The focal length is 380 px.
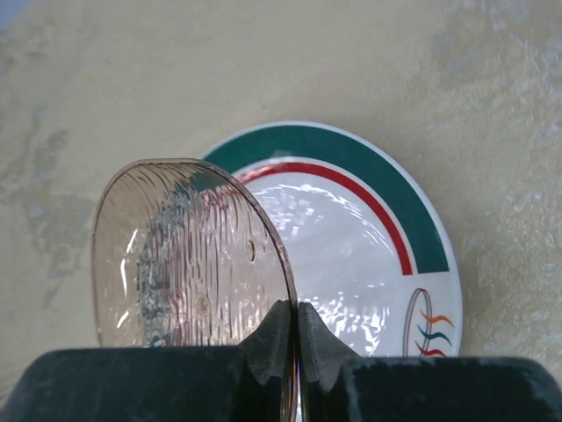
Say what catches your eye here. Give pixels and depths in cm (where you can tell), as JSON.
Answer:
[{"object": "glossy white plate", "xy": [360, 264], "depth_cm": 20.4}, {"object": "ribbed translucent bowl", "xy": [185, 255]}]

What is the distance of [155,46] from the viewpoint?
1.063 feet

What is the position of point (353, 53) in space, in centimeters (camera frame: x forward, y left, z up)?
(23.9, -4.6, 10.0)

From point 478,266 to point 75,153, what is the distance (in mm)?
346

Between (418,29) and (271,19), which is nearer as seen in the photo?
(418,29)

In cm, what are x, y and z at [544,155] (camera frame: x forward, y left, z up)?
(18.4, -13.3, 2.8)

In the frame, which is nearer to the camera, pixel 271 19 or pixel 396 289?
pixel 396 289

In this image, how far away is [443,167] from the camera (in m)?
0.207

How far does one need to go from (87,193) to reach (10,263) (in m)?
0.128

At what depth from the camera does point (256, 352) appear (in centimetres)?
8.7

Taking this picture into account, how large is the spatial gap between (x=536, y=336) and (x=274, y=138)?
0.560 ft

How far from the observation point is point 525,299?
0.182 m

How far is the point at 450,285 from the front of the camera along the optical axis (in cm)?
16.7

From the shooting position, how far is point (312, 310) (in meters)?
0.122

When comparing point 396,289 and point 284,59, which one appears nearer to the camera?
point 396,289

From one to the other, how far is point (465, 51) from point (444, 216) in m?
0.093

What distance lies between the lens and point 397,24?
22.7 cm

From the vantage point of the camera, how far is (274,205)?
23.2 centimetres
